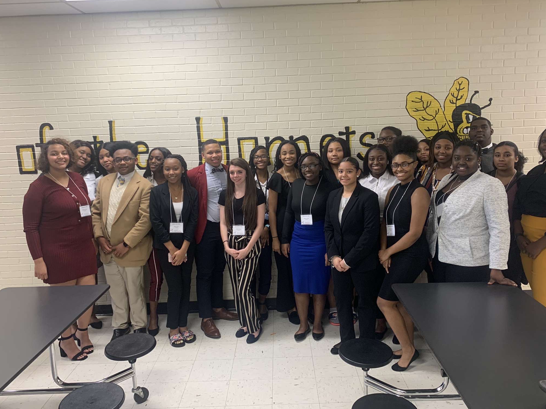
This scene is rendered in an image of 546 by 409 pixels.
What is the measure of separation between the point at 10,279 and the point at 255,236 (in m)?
2.92

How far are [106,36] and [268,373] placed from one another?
351 centimetres

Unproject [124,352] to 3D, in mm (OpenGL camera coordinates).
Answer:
(-925, -920, -2181)

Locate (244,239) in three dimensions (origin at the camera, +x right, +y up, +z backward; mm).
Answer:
(-244, -301, -3005)

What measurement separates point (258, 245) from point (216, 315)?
98cm

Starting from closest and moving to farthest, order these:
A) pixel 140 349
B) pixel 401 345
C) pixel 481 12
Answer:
pixel 140 349 < pixel 401 345 < pixel 481 12

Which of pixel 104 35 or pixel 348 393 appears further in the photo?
pixel 104 35

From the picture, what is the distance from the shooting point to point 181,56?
350 cm

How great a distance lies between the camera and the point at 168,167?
9.63 feet

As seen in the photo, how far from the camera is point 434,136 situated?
10.3 ft

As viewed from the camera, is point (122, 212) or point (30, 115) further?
point (30, 115)

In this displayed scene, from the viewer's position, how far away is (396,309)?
261 centimetres

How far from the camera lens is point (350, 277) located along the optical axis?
272 cm

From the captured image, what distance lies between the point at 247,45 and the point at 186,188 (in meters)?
1.61

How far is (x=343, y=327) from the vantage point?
2.80m

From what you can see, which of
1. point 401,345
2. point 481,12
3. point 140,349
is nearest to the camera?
point 140,349

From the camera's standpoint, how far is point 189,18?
3.44 meters

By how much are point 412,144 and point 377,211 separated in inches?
21.8

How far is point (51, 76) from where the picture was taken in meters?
3.53

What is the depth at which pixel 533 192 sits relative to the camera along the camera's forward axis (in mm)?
2606

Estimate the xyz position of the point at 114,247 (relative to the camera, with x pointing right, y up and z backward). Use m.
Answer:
(-1.40, -0.38, -3.08)

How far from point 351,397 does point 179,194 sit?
2057 millimetres

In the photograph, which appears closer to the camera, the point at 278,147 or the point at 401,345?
the point at 401,345
